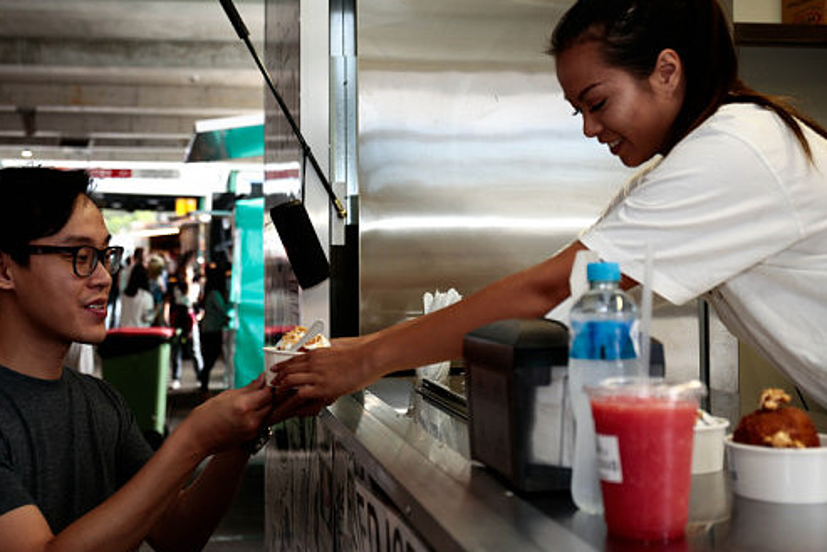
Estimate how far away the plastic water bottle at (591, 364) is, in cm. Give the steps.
Edges: (600, 261), (600, 514)
True span ≈ 28.3 cm
Apparent span = 514 − 261 = 253 px
Focal length ≈ 1010 px
Depth = focal length × true span / apparent span = 1010 × 28.3 / 253 = 113.0 cm
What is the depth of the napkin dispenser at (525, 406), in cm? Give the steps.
Edges: (516, 321), (526, 494)
True span ≈ 21.2 cm
Apparent span = √((526 − 516)² + (494 − 321)²) = 173 px
Depth = focal length × true span / apparent span = 1010 × 21.2 / 173 = 123.8 cm
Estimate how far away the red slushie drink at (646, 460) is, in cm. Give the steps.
Edges: (645, 379), (645, 542)
True span ≈ 16.4 cm
Apparent span = 542 − 379 = 163 px
Depth = focal length × true span / apparent span = 1010 × 16.4 / 163 = 101.6 cm
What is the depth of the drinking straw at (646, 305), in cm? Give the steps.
Edges: (649, 249), (643, 374)
True span ≈ 13.3 cm
Apparent span = √((649 − 643)² + (374 − 249)²) = 125 px
Depth = focal length × true span / apparent span = 1010 × 13.3 / 125 = 107.5 cm
